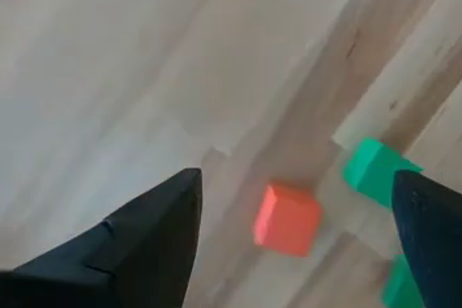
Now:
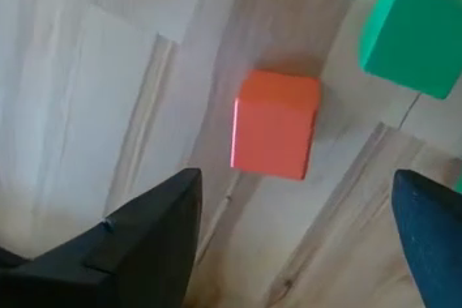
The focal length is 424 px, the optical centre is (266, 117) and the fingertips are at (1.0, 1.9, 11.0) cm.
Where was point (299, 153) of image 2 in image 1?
[305, 238]
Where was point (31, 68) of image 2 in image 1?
[102, 154]
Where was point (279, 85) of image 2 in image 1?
[289, 192]
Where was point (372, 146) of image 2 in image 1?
[337, 248]
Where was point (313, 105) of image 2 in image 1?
[317, 207]
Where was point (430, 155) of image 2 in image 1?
[372, 258]
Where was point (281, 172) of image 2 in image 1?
[290, 250]
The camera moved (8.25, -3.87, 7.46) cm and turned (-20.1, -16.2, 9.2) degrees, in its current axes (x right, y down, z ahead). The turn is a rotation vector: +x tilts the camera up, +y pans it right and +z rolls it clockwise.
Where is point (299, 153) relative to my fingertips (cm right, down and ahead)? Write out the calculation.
Match in image 1: (305, 238)
Lens distortion: small
Corrected for the turn = (305, 238) rotated by (20.1, 16.2, -9.2) degrees = (438, 71)
Disparity in x = 438 − 299 = 139 px
Pixels from centre = 438 − 266 = 172 px
Depth = (focal length × move right − pixels from centre × move ahead) ÷ disparity = (424 × 8.25 − 172 × 7.46) ÷ 139 = (3498 − 1283.12) ÷ 139 = 2214.88 ÷ 139 = 15.9 cm
Right of the camera = (x − centre x) × depth ÷ focal length = (299 − 266) × 15.9 ÷ 424 = 1.2 cm
Down from the camera = (y − centre y) × depth ÷ focal length = (153 − 117) × 15.9 ÷ 424 = 1.3 cm
Offset = (right, down, depth) − fingertips = (1.2, 1.3, 15.9) − (1.0, 1.9, 11.0) = (0.2, -0.6, 4.9) cm
Between the fingers? no
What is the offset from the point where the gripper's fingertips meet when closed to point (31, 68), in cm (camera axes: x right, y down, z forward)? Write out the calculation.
Match in image 1: (102, 154)
Lens distortion: small
Corrected for the turn = (102, 154) rotated by (20.1, 16.2, -9.2) degrees = (224, 20)
Disparity in x = 224 − 31 = 193 px
Pixels from centre = 224 − 266 = -42 px
Depth = (focal length × move right − pixels from centre × move ahead) ÷ disparity = (424 × 8.25 − (-42) × 7.46) ÷ 193 = (3498 − (-313.32)) ÷ 193 = 3811.32 ÷ 193 = 19.7 cm
Right of the camera = (x − centre x) × depth ÷ focal length = (31 − 266) × 19.7 ÷ 424 = -10.9 cm
Down from the camera = (y − centre y) × depth ÷ focal length = (68 − 117) × 19.7 ÷ 424 = -2.3 cm
Offset = (right, down, depth) − fingertips = (-10.9, -2.3, 19.7) − (1.0, 1.9, 11.0) = (-11.9, -4.2, 8.7) cm
Between the fingers? no
